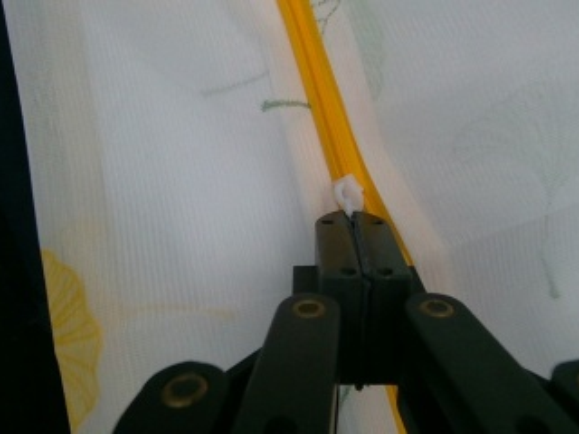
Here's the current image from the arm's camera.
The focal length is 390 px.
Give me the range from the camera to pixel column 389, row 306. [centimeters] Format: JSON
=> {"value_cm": 7.0}
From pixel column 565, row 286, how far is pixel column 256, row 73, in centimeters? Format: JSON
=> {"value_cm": 11.9}
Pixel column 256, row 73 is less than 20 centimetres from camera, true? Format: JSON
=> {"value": true}
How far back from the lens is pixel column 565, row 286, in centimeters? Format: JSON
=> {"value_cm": 11.6}
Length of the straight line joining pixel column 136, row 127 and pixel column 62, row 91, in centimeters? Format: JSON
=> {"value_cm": 2.8}
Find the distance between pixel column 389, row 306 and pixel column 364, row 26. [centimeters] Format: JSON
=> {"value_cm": 10.0}
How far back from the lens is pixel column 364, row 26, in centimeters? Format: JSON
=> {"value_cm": 12.9}
